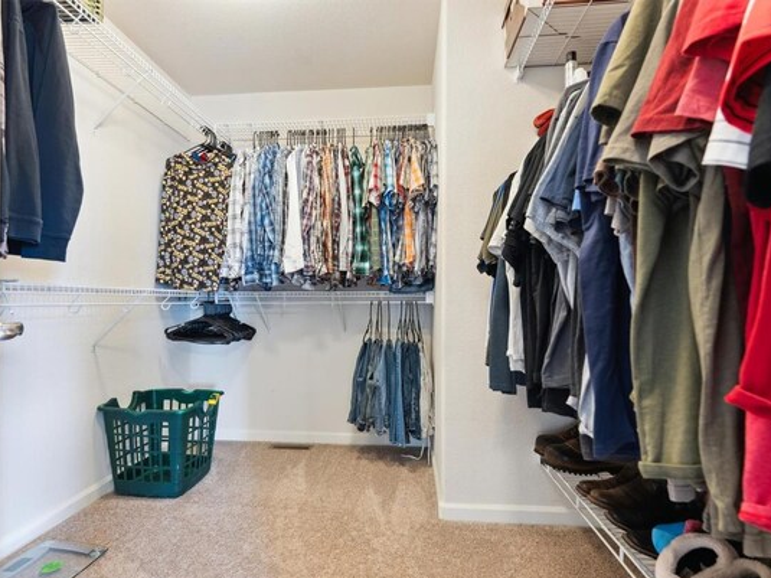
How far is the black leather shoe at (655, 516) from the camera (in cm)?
99.5
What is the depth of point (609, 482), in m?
1.15
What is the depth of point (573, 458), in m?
1.33
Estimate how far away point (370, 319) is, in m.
2.52
